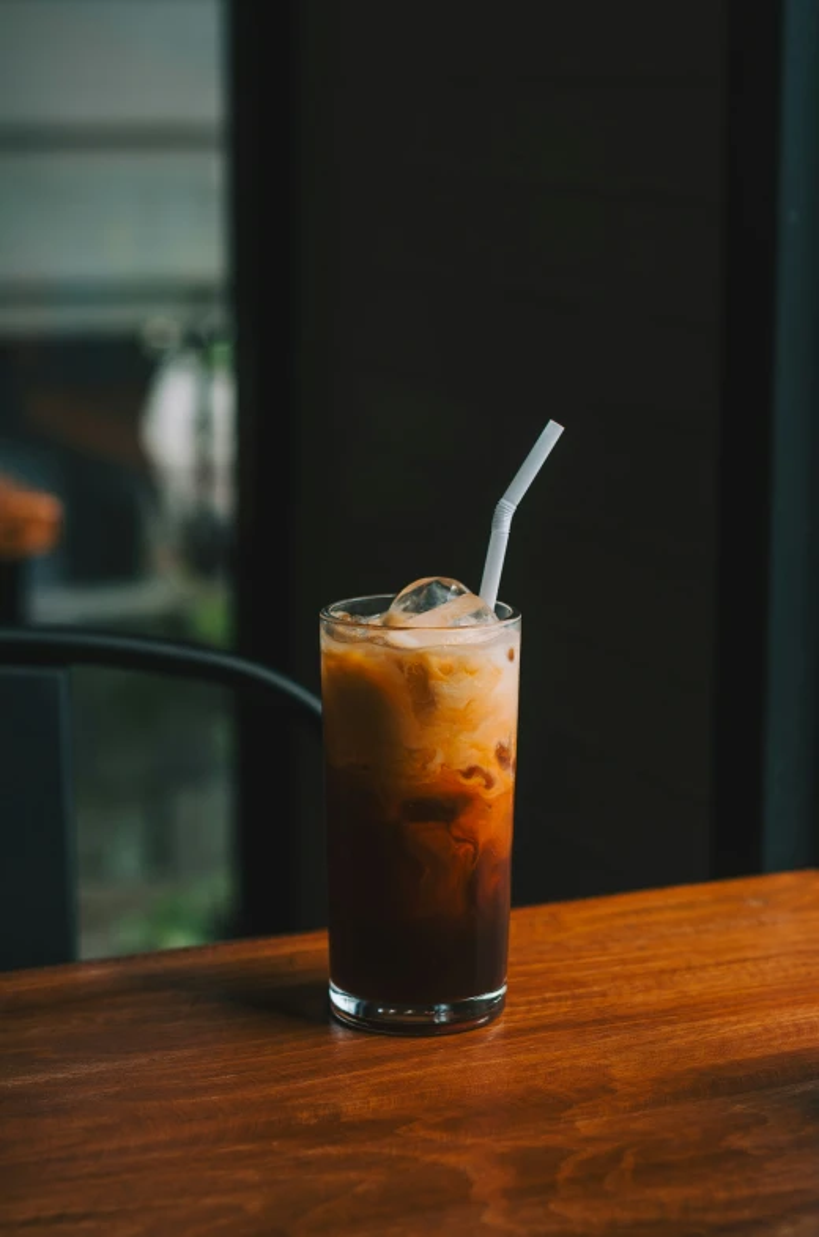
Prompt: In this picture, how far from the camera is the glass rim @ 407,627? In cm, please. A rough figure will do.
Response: 80 centimetres.

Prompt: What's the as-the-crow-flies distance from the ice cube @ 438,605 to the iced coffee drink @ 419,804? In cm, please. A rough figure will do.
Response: 7 centimetres.

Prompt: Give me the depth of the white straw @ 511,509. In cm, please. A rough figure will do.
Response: 81 centimetres.

